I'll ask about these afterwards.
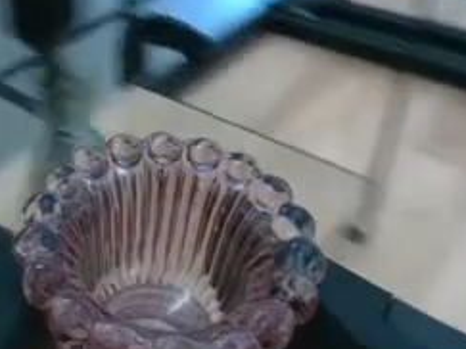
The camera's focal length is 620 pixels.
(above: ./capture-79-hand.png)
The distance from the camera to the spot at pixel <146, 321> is 9.9 cm.
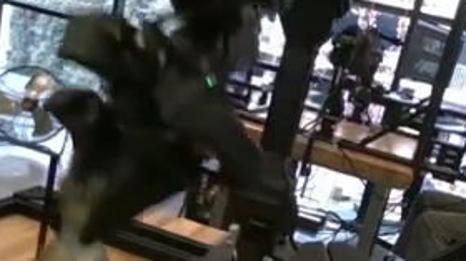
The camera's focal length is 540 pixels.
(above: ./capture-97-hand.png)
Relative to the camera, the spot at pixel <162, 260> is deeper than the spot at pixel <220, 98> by 37.2 cm.
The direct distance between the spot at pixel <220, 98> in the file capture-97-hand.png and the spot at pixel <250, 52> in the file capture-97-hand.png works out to 5.0 cm.
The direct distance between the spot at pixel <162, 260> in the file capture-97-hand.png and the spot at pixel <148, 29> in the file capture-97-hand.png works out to 49.4 cm.
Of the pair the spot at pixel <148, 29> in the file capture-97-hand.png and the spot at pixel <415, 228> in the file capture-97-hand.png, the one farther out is the spot at pixel <415, 228> in the file capture-97-hand.png.
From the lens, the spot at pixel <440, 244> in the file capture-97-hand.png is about 224.7 cm away.
